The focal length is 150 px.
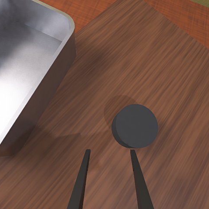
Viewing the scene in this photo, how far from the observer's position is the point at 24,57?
20.3cm

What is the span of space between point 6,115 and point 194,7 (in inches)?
14.83

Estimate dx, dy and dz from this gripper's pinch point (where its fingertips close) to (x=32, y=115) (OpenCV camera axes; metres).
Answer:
(-0.084, -0.037, 0.005)

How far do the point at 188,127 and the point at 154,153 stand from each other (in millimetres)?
66

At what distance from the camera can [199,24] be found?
27.8 cm

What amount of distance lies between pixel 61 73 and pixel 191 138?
200 mm

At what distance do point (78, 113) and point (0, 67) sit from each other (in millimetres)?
117

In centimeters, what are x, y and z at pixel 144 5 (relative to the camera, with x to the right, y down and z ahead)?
(7.3, -18.1, 26.9)

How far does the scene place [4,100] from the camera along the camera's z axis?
0.601 ft

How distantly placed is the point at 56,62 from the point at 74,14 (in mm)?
130

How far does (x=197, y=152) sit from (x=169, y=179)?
5.6 centimetres

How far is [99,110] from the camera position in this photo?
7.86 inches

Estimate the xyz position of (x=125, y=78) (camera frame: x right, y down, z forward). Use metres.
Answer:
(0.032, -0.039, 0.220)

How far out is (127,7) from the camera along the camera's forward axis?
0.860ft

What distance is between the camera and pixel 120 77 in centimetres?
21.9

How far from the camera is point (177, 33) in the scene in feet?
0.858

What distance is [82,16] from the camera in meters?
0.243

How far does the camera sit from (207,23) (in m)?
0.282

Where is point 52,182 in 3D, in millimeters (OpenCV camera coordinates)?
(-59, 88, 168)
